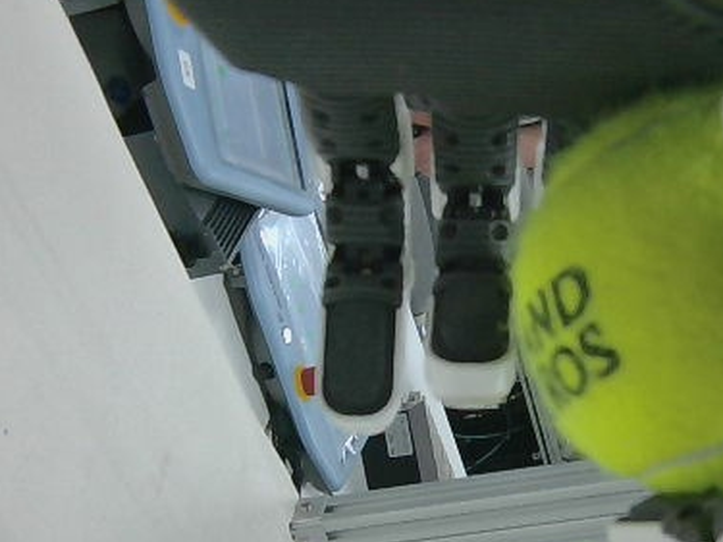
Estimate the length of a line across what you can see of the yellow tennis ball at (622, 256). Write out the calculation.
Real size ≈ 4.3 cm
Endpoints: (610, 118), (643, 481)
Size in pixels = √((643 − 610)² + (481 − 118)²) = 364 px
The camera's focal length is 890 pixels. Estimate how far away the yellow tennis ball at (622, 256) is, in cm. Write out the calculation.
Distance from the camera = focal length × real size ÷ size in pixels = 890 × 4.3 ÷ 364 = 10.5 cm
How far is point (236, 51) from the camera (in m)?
0.093
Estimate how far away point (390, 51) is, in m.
0.091
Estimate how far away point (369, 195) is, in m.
0.184
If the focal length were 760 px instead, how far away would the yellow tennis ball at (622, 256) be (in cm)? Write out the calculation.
Distance from the camera = focal length × real size ÷ size in pixels = 760 × 4.3 ÷ 364 = 9.0 cm
